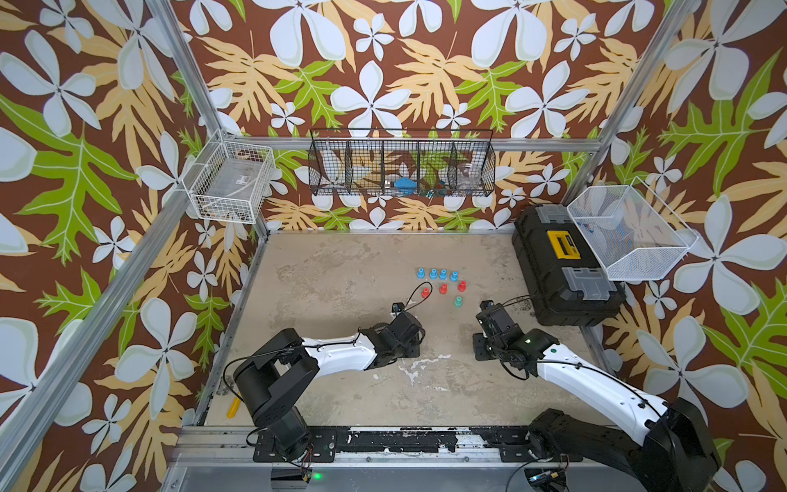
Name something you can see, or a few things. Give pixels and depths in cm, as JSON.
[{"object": "black wire basket", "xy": [366, 162], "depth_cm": 98.9}, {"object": "white wire basket", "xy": [228, 182], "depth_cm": 87.0}, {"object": "black toolbox", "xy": [554, 256], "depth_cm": 92.3}, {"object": "black base rail", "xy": [370, 443], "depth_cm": 76.7}, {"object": "white mesh basket", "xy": [633, 235], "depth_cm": 83.5}]
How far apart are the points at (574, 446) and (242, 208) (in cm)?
92.7
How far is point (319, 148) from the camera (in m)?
0.943
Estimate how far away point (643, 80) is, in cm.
79.8
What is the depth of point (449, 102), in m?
0.868
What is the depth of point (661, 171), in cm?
74.5
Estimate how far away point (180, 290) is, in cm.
76.7
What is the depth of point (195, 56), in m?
0.780
